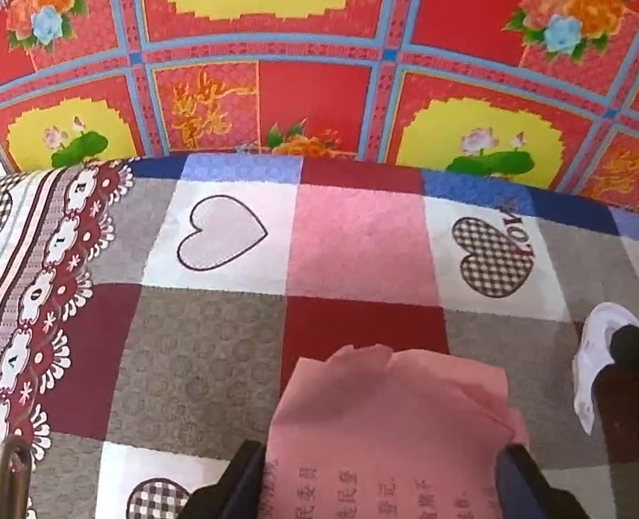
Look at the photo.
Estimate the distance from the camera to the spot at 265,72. 23.0 cm
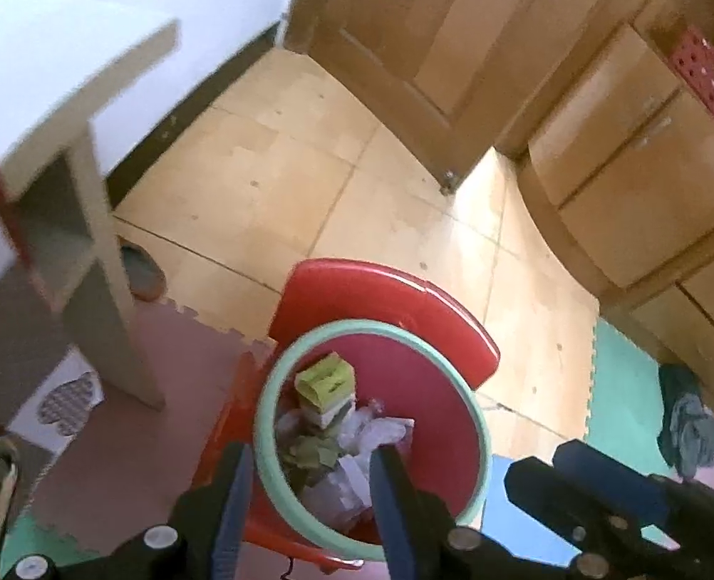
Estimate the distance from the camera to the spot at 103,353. 57.1 cm
